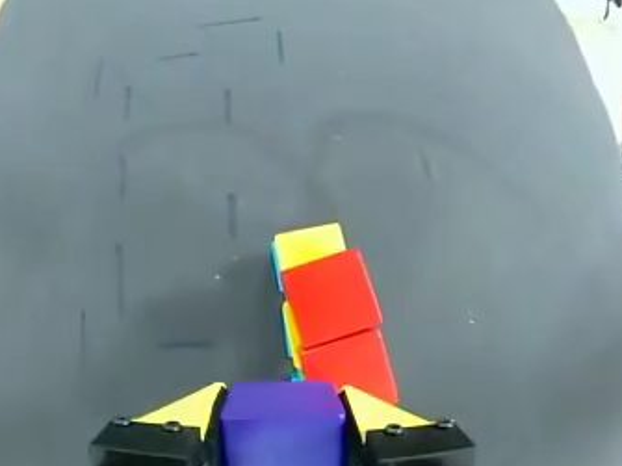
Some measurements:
[request] Suppose the image is mirrored top-to-bottom; is the red plastic cube at 327,290 then positioned higher in it than the purple cube at 283,427?
[A] no [B] yes
[reply] A
[request] First claim: the red plastic cube at 327,290 is not nearer the camera than the purple cube at 283,427. Second claim: the purple cube at 283,427 is not nearer the camera than the red plastic cube at 327,290. Which is mistaken, the second claim or the first claim?
[A] the second claim [B] the first claim
[reply] A
[request] Reading the picture upward from its lower edge, which comes last, the red plastic cube at 327,290 or the purple cube at 283,427?
[A] the purple cube [B] the red plastic cube
[reply] B
